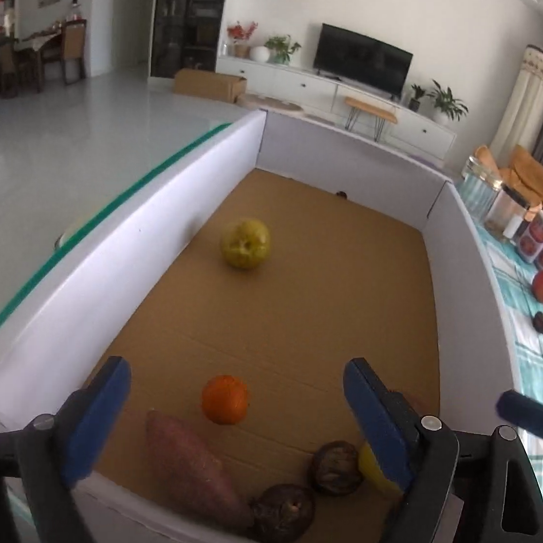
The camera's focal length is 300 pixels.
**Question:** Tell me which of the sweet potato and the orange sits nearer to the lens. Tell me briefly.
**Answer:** Should be the sweet potato.

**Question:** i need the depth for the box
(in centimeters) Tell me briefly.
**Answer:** Approximately 22.0 cm.

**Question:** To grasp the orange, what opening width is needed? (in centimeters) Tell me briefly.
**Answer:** I'd estimate 3.0 cm.

